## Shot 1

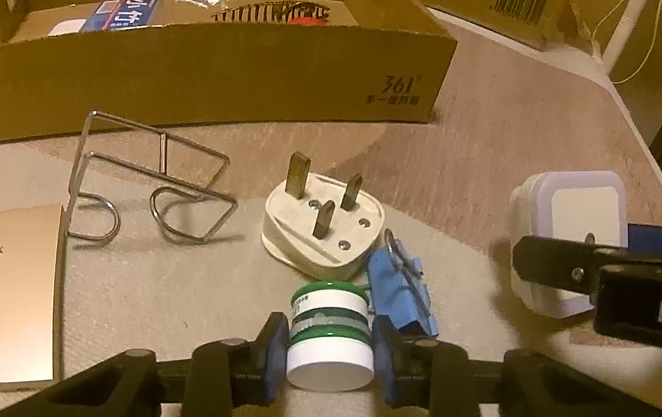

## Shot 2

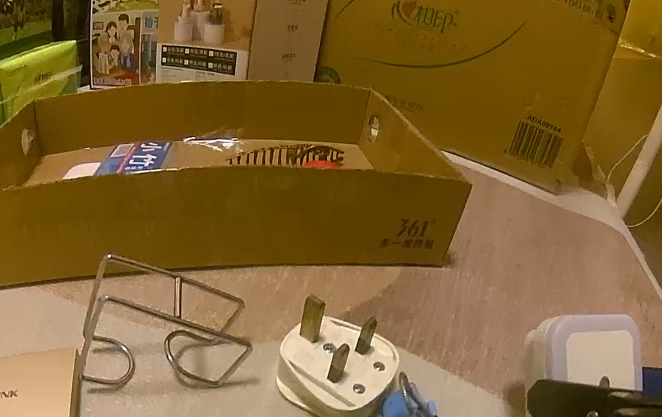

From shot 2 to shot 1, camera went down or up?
Down
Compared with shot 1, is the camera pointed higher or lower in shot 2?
Higher
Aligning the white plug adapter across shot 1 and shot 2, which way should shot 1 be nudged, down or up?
Down
